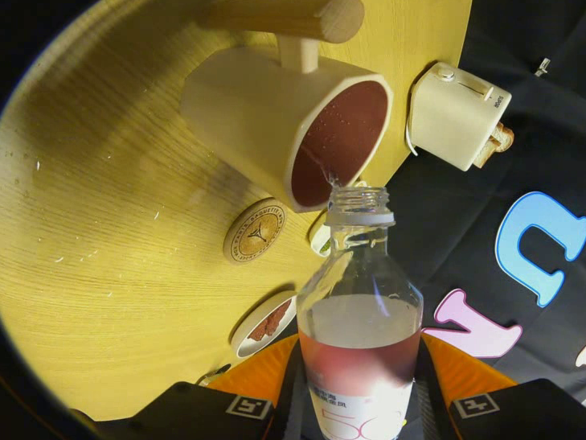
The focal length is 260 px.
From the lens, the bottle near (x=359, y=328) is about 9cm away.
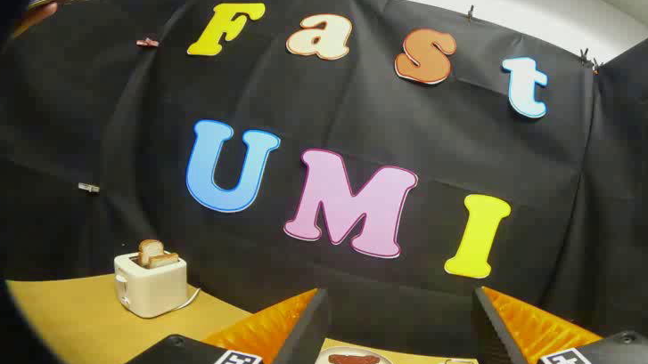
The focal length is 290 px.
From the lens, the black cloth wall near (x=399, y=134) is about 83cm away.
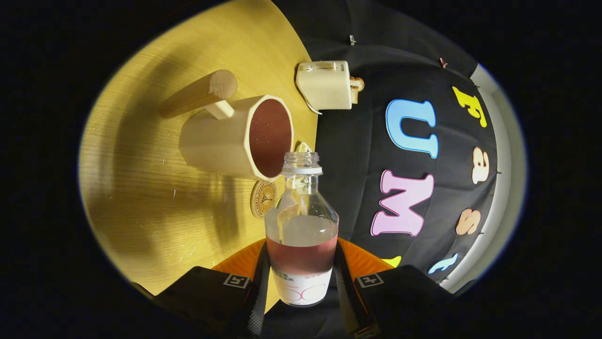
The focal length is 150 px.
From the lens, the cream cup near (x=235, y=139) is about 8cm away.
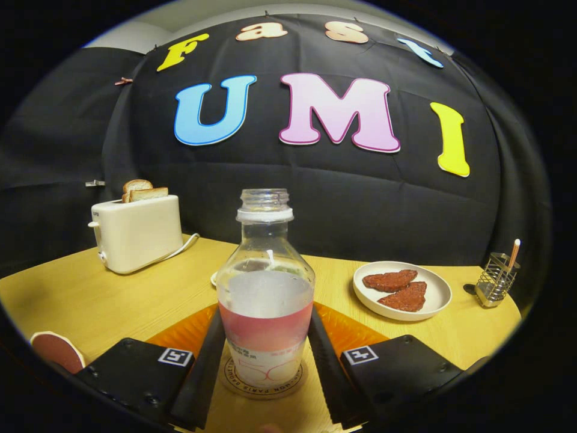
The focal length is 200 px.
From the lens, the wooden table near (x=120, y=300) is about 20cm away.
